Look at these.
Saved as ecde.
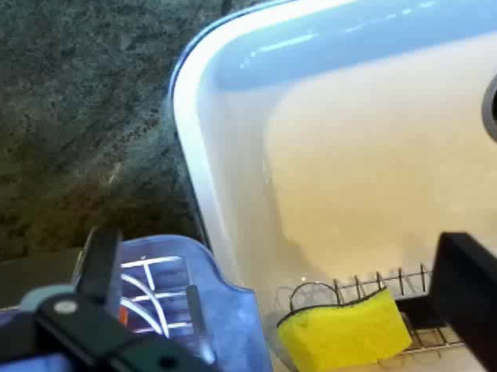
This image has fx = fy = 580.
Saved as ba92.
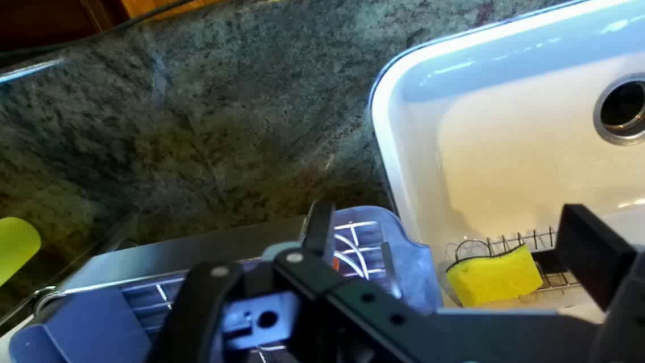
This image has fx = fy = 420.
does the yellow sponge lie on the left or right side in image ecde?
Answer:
right
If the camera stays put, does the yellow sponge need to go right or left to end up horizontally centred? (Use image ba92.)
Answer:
left
